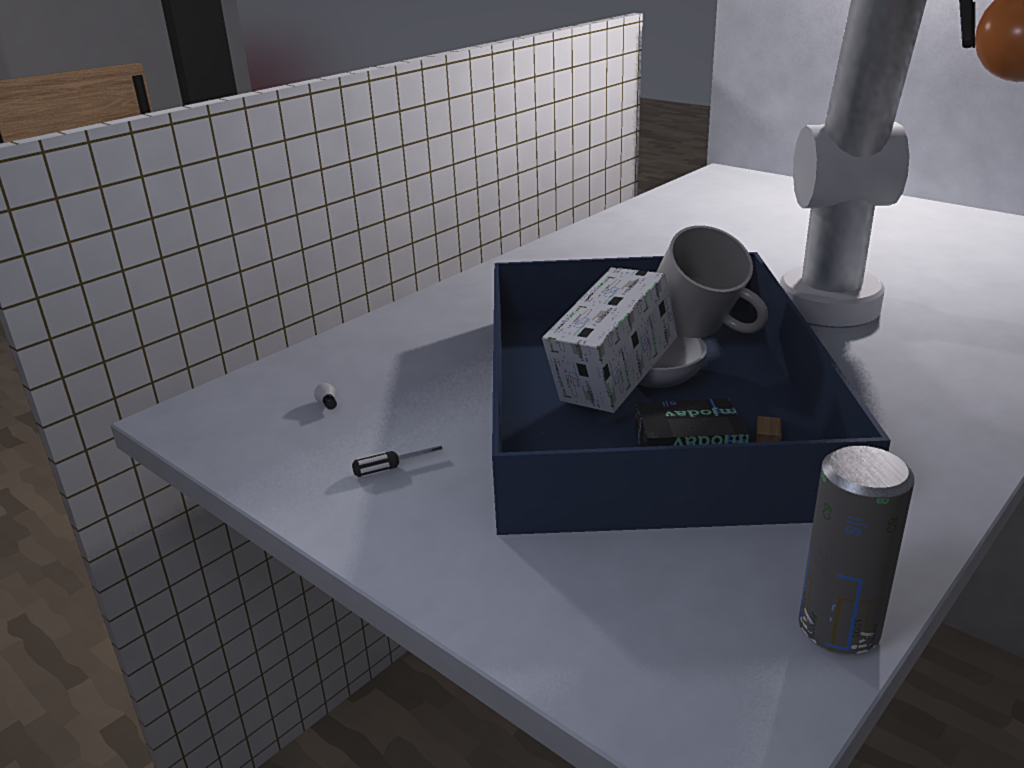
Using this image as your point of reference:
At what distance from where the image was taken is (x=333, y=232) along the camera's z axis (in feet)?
4.09

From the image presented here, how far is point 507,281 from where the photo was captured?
103.5 cm

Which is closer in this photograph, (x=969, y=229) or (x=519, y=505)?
(x=519, y=505)

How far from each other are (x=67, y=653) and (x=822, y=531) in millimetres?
1587

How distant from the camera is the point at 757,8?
146.1 centimetres

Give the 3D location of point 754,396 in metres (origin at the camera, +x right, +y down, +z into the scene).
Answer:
(0.238, 0.012, 0.884)

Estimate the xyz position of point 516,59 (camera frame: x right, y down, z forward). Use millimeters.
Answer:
(7, -511, 1417)

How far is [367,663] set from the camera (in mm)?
1587

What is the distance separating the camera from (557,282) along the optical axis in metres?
1.04

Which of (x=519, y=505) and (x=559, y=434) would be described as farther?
(x=559, y=434)

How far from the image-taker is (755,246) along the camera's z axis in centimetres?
125.1

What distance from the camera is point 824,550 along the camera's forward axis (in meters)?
0.56

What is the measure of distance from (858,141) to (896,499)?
52.6cm

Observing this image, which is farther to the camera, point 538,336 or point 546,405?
point 538,336

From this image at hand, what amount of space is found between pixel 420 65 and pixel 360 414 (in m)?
0.62

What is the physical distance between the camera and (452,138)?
1364 mm

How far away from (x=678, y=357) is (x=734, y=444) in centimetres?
27.0
